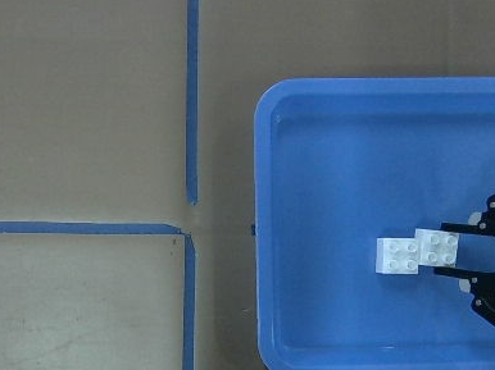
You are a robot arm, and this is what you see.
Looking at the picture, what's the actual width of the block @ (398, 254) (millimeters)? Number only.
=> 36
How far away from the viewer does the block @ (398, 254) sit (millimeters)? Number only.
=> 531
